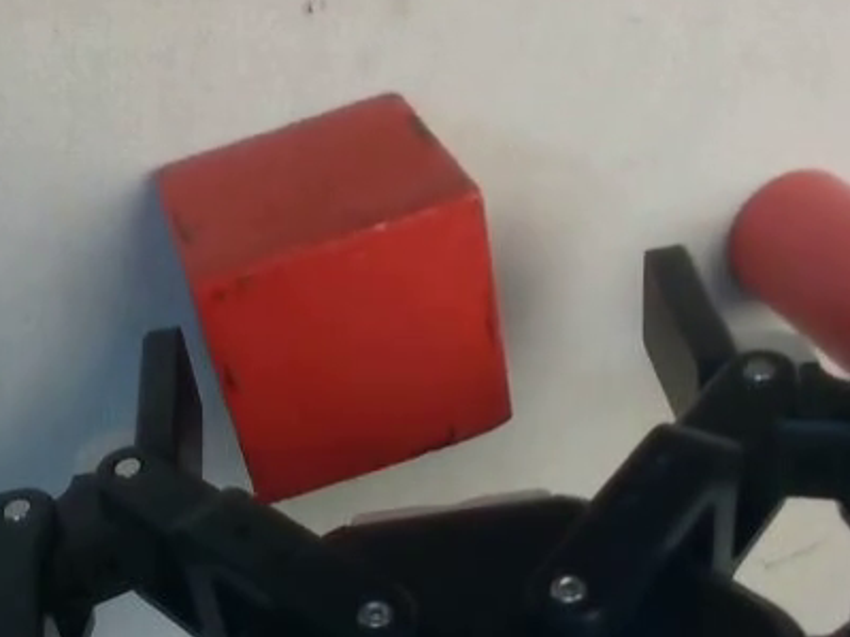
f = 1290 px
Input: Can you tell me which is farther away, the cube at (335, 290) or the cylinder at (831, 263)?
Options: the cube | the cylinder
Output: the cylinder
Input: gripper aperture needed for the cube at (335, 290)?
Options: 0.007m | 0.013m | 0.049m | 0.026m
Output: 0.049m
